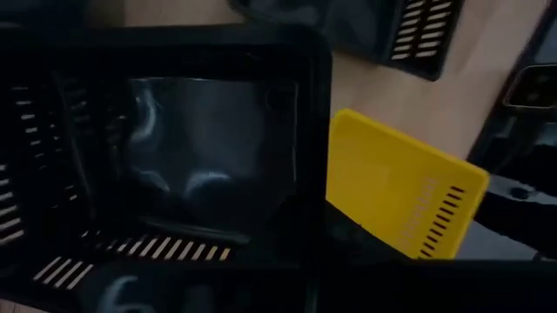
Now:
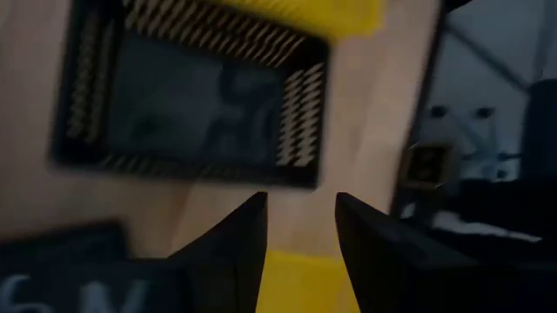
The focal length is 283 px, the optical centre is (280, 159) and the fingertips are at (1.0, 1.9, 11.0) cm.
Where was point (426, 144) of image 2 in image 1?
[545, 65]
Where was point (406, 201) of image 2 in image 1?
[501, 124]
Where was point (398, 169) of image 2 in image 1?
[499, 93]
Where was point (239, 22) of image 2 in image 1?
out of view
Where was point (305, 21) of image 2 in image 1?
out of view
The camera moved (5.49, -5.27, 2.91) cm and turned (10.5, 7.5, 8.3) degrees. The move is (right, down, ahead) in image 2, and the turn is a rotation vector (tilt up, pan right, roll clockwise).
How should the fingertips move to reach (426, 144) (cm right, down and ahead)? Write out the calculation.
Same point in image 1: (545, 65)
Lens distortion: small
Without the rotation = (545, 65) rotated by (-10.5, -7.5, -8.3) degrees = (462, 97)
Disparity in y = 97 − 144 = -47 px
Pixels from centre = 97 − 159 = -62 px
Depth = (focal length × move down − pixels from centre × move ahead) ÷ disparity = (283 × (-5.27) − (-62) × 2.91) ÷ (-47) = (-1491.41 − (-180.42)) ÷ (-47) = -1310.99 ÷ (-47) = 27.9 cm
Right of the camera = (x − centre x) × depth ÷ focal length = (426 − 280) × 27.9 ÷ 283 = 14.4 cm
Down from the camera = (y − centre y) × depth ÷ focal length = (144 − 159) × 27.9 ÷ 283 = -1.5 cm
From the fingertips = (right, down, depth) − fingertips = (14.4, -1.5, 27.9) − (1.0, 1.9, 11.0) = (13.4, -3.4, 16.9) cm
Is that point where the fingertips would close? no
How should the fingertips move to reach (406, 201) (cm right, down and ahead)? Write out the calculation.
Same point in image 1: (501, 124)
Lens distortion: small
Without the rotation = (501, 124) rotated by (-10.5, -7.5, -8.3) degrees = (441, 151)
Disparity in y = 151 − 201 = -50 px
Pixels from centre = 151 − 159 = -8 px
Depth = (focal length × move down − pixels from centre × move ahead) ÷ disparity = (283 × (-5.27) − (-8) × 2.91) ÷ (-50) = (-1491.41 − (-23.28)) ÷ (-50) = -1468.13 ÷ (-50) = 29.4 cm
Right of the camera = (x − centre x) × depth ÷ focal length = (406 − 280) × 29.4 ÷ 283 = 13.1 cm
Down from the camera = (y − centre y) × depth ÷ focal length = (201 − 159) × 29.4 ÷ 283 = 4.4 cm
From the fingertips = (right, down, depth) − fingertips = (13.1, 4.4, 29.4) − (1.0, 1.9, 11.0) = (12.1, 2.5, 18.4) cm
Is that point where the fingertips would close? no
